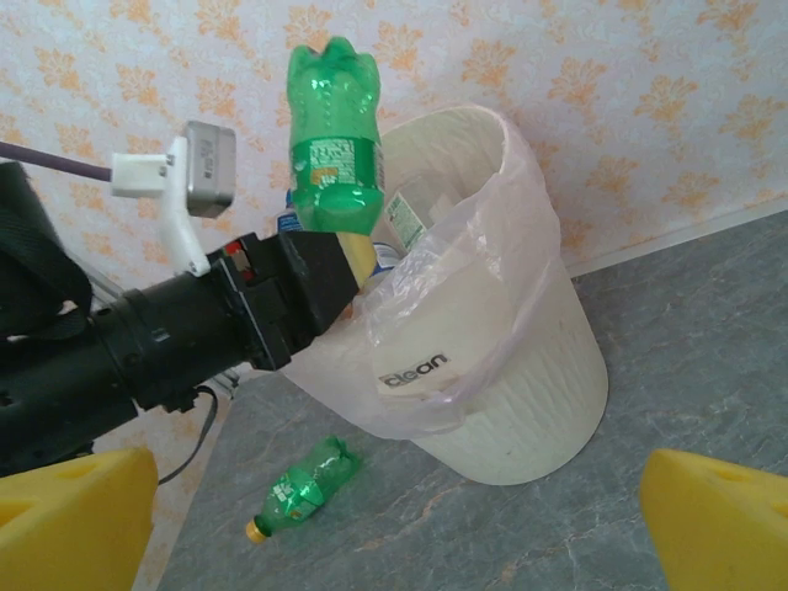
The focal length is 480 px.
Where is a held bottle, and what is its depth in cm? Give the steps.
Position in the image: (330, 136)
Endpoints: (289, 138), (378, 136)
Size in pixels = √((378 − 289)² + (138 − 136)²) = 89 px
Real size ≈ 5.5 cm
Depth = focal length × real size ÷ size in pixels = 480 × 5.5 ÷ 89 = 29.7 cm
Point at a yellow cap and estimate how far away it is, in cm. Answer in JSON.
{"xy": [256, 531], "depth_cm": 58.9}
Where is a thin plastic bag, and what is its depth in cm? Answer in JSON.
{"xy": [456, 283], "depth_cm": 27.6}
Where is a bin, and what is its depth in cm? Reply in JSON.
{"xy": [542, 406], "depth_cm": 41.0}
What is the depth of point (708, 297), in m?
0.503
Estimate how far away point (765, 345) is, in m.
0.443
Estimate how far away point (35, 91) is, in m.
0.581
